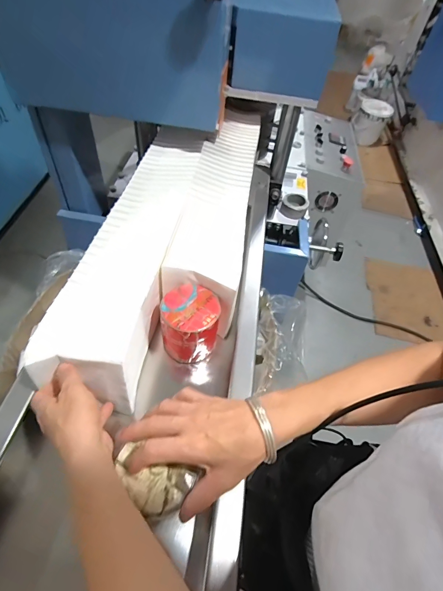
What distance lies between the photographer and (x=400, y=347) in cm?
157.1

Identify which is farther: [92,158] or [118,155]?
[118,155]

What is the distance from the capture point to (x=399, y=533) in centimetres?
19.8

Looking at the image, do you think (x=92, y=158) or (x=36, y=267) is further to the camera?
(x=36, y=267)

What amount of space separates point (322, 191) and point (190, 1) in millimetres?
883

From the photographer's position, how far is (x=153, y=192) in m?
0.701

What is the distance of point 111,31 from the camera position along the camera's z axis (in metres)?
0.527

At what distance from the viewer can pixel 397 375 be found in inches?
13.33

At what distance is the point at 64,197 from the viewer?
2.762 feet

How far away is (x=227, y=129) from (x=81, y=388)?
0.643 metres

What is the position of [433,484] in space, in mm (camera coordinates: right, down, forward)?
(128, 114, 199)

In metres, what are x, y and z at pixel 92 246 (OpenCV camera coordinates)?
(-0.257, -0.098, 0.656)

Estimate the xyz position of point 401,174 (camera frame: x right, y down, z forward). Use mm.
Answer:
(1276, -855, 2329)

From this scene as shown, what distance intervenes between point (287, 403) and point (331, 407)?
4.2 cm

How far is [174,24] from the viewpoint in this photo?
0.500 meters

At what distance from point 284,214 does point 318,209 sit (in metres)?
0.414

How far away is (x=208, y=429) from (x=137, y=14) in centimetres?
60.0

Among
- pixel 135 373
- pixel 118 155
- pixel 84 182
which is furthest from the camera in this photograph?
pixel 118 155

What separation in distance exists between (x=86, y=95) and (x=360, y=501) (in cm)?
71.4

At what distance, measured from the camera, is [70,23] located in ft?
1.707

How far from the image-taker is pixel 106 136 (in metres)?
2.033

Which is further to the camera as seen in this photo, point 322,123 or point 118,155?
point 118,155

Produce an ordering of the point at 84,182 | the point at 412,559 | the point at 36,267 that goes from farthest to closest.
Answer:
the point at 36,267 > the point at 84,182 > the point at 412,559
